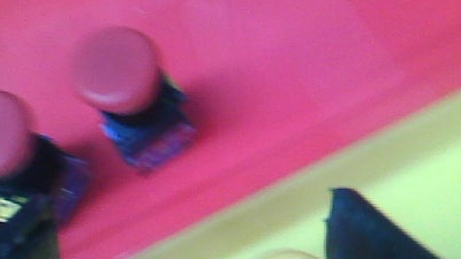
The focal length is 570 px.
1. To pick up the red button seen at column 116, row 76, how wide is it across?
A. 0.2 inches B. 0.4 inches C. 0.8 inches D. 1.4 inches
D
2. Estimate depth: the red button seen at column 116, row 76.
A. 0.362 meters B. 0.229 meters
B
